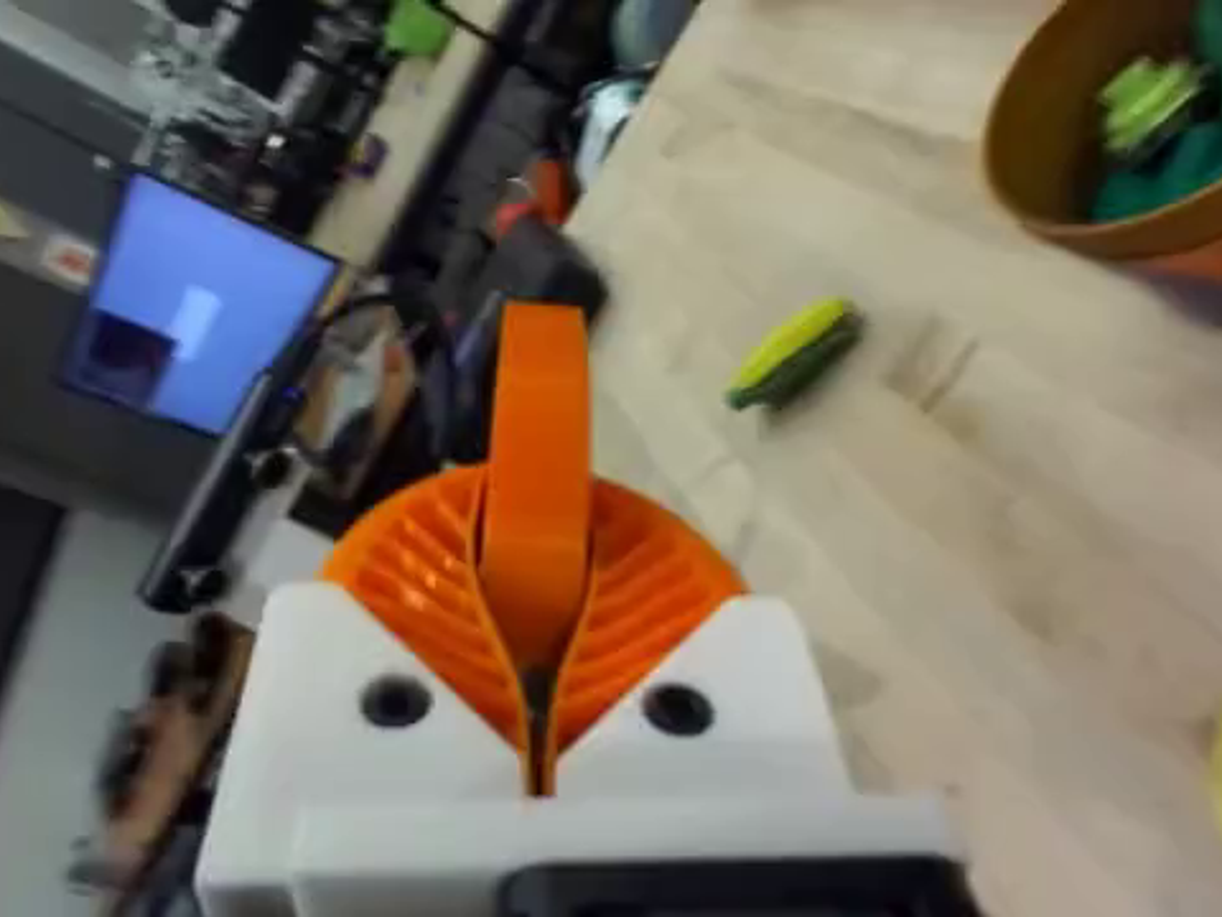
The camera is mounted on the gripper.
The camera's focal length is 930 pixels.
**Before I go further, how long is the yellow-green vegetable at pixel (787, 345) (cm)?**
8.8 centimetres

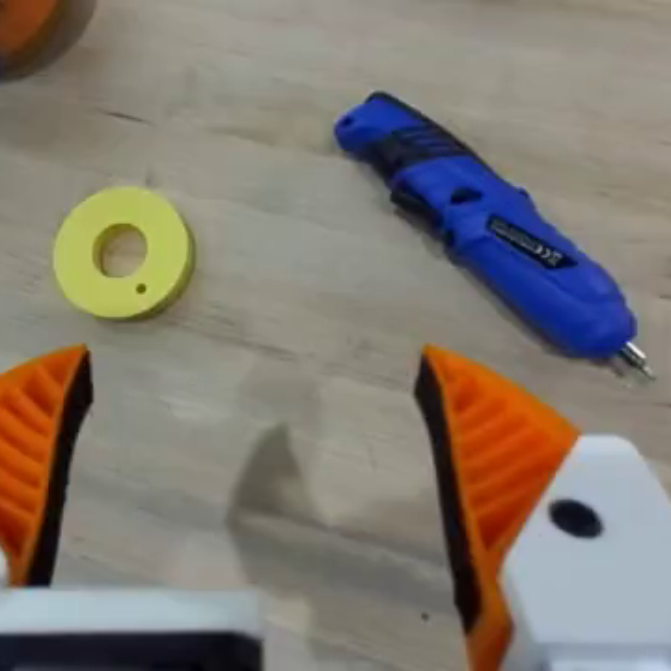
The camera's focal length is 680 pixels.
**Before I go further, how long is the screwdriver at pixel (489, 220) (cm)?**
22.8 centimetres

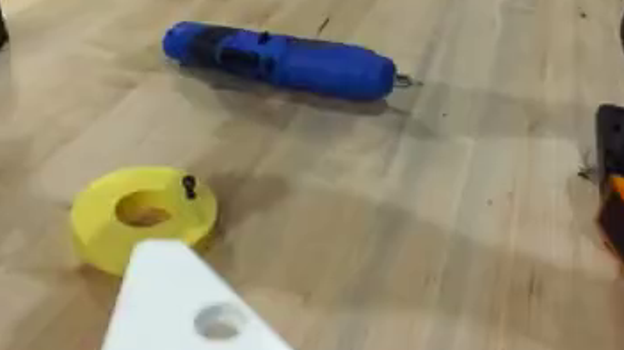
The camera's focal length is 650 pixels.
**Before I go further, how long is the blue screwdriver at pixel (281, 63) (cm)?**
21.1 centimetres

